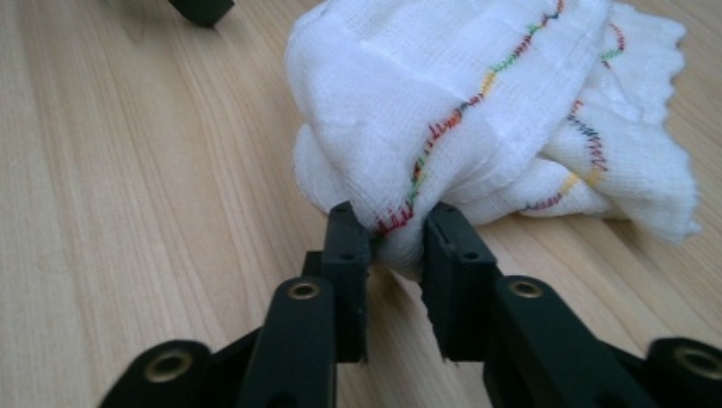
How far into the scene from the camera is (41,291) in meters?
0.108

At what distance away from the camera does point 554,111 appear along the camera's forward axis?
10.1 cm

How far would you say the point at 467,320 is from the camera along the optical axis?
0.074m

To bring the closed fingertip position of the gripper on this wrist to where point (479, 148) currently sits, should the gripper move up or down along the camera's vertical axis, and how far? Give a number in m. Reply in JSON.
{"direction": "up", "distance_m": 0.020}

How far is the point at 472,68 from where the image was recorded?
9.8 centimetres

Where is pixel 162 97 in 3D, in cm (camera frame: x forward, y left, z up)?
(14.9, 8.0, 4.3)

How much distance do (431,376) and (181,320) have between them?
7.4 cm

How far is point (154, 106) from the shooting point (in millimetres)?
146

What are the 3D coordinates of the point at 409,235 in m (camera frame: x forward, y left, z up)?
(0.087, -0.012, -0.007)

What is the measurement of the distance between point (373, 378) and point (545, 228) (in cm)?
8.1

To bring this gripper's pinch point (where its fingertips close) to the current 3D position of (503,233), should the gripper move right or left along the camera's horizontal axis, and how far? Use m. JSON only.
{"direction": "right", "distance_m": 0.042}

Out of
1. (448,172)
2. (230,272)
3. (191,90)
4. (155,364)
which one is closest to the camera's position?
(155,364)

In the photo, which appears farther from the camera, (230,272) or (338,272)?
(230,272)

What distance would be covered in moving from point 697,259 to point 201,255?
0.174 meters

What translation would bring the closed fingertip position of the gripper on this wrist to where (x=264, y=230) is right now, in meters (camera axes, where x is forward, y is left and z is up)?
(0.012, 0.041, -0.002)

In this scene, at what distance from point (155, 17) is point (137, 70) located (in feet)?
0.118

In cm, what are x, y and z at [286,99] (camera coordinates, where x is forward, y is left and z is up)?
(15.4, 3.1, 4.3)

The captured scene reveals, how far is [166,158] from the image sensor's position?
13.4cm

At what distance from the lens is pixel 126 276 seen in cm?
11.2

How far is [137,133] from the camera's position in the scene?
5.47 inches

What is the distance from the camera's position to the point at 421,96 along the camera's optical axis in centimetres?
9.1

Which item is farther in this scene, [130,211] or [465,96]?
[130,211]

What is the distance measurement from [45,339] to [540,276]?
0.151 metres

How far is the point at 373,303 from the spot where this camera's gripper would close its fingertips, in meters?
0.025

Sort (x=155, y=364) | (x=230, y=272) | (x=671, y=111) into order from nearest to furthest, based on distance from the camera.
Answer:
(x=155, y=364) < (x=230, y=272) < (x=671, y=111)

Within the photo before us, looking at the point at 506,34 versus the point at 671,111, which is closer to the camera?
the point at 506,34

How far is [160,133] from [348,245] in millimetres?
104
